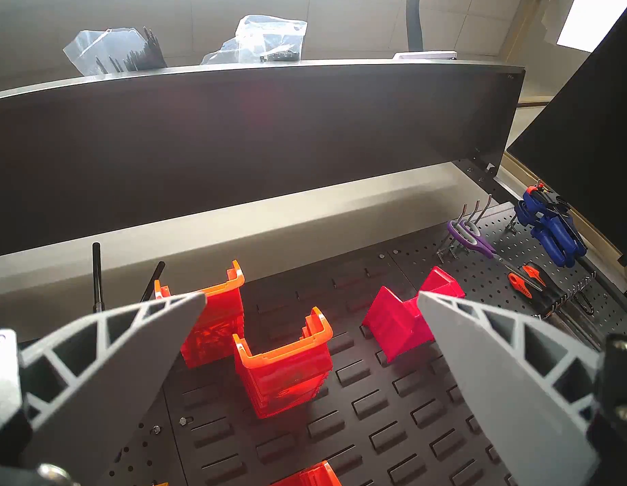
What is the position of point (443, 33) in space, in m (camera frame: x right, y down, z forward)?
(0.857, -1.344, 1.929)

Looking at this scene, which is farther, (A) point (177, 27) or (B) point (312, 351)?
(A) point (177, 27)

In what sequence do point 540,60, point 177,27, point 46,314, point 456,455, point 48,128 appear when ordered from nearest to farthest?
1. point 48,128
2. point 456,455
3. point 46,314
4. point 177,27
5. point 540,60

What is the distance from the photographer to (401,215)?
3.039 feet

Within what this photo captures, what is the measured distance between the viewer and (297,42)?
0.493 meters

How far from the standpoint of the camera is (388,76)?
23.29 inches

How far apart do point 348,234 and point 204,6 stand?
129.7 cm

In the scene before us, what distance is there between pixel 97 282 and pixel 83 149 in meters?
0.200

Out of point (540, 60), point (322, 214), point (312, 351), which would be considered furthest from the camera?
point (540, 60)

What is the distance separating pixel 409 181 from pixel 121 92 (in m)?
0.855

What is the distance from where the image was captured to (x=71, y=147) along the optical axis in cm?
43.4

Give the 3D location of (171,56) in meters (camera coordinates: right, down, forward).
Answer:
(-0.680, -0.878, 1.426)

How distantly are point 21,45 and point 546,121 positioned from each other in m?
1.884

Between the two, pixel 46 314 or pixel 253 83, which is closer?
pixel 253 83

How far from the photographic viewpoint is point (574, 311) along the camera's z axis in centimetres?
63.2

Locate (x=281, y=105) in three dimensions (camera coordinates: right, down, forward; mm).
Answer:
(-53, -232, 542)

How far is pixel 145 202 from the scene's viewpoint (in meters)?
0.566

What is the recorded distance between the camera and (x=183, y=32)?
1369 millimetres

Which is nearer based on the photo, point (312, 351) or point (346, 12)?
point (312, 351)

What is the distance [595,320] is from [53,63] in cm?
207.5

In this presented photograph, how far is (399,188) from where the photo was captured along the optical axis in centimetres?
101.0

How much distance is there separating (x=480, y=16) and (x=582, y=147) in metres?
2.008

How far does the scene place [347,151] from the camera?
0.695 m
